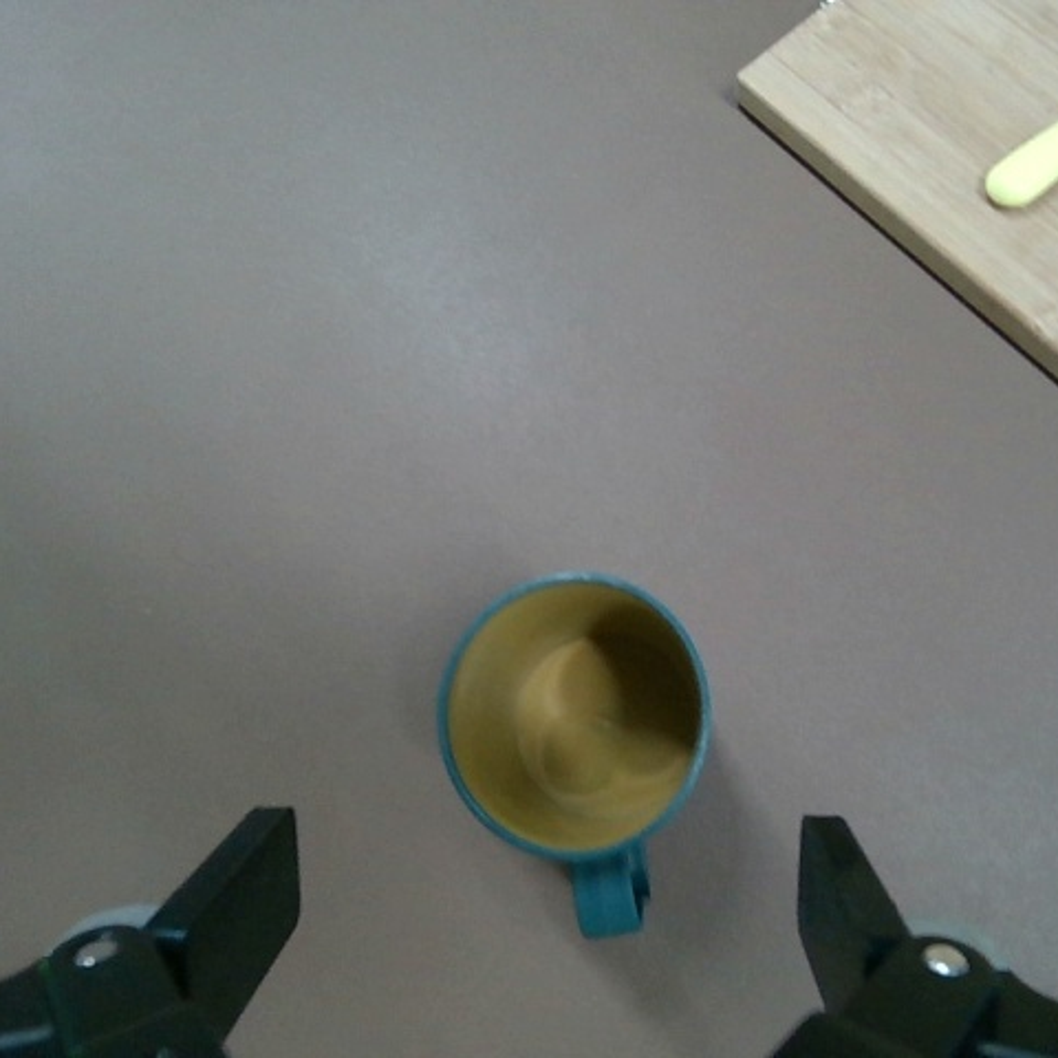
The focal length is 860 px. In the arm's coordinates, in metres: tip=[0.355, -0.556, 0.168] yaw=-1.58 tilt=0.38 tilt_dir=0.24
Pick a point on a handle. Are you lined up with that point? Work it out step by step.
Handle: at (609, 887)
Where the gripper would land: (597, 835)
Error right in the image ≈ 0.002 m
Error up in the image ≈ -0.015 m
Image right, in the arm's axes = (cos(yaw), sin(yaw)) = (cos(-1.58), sin(-1.58)) = (-0.009, -1.000)
Image up, in the arm's axes = (-sin(yaw), cos(yaw)) = (1.000, -0.009)
Move = error right · image right + error up · image up = 0.002 · (-0.009, -1.000) + (-0.015) · (1.000, -0.009) = (-0.015, -0.002) m
Target = tip + move = (0.355, -0.556) + (-0.015, -0.002) = (0.340, -0.558) m
Length of the move = √((-0.015)² + (-0.002)²) = 0.015 m
Lined up (within 0.02 m)? 0.015 < 0.02, so yes
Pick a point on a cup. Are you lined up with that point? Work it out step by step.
Cup: at (576, 695)
Where the gripper would land: (597, 835)
Error right in the image ≈ -0.018 m
Error up in the image ≈ 0.049 m
Image right, in the arm's axes = (cos(yaw), sin(yaw)) = (cos(-1.58), sin(-1.58)) = (-0.009, -1.000)
Image up, in the arm's axes = (-sin(yaw), cos(yaw)) = (1.000, -0.009)
Move = error right · image right + error up · image up = -0.018 · (-0.009, -1.000) + 0.049 · (1.000, -0.009) = (0.049, 0.018) m
Target = tip + move = (0.355, -0.556) + (0.049, 0.018) = (0.404, -0.538) m
Length of the move = √(0.049² + 0.018²) = 0.052 m
Lined up (within 0.02 m)? 0.052 ≥ 0.02, so no
